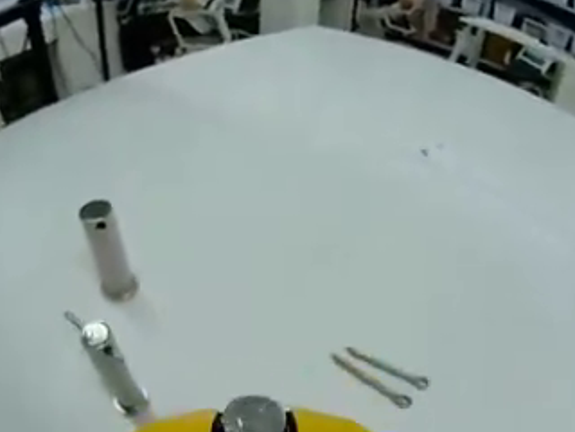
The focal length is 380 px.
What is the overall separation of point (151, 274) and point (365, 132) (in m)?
0.299

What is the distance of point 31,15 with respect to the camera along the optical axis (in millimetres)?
565

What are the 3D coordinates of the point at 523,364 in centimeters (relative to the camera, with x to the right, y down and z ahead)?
(15.6, 9.1, 19.9)

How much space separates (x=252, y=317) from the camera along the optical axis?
0.714 feet

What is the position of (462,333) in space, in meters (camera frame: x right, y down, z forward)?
(0.114, 0.072, 0.218)

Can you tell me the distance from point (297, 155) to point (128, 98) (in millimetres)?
278

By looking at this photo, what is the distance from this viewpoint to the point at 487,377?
0.192 meters

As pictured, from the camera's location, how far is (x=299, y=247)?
0.268 meters

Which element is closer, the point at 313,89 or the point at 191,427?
the point at 191,427

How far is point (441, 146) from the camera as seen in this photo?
42.5cm

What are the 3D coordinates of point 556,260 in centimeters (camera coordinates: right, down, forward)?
(24.6, 3.4, 28.2)

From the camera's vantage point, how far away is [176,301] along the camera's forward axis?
22.1 cm

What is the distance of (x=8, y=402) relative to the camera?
0.486 feet

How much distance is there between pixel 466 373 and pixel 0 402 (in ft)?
0.882

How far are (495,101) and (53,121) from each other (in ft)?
2.426

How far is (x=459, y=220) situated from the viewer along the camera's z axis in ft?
1.026

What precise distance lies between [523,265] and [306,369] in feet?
0.687

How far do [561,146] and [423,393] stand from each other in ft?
1.811

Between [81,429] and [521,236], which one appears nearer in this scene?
[81,429]

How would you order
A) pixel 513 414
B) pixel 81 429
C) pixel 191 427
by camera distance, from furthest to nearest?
pixel 513 414 > pixel 81 429 > pixel 191 427

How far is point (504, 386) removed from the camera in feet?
0.612

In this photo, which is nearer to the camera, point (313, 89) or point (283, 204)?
point (283, 204)

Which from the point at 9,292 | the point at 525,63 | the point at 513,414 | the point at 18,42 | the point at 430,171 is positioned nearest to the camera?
the point at 513,414
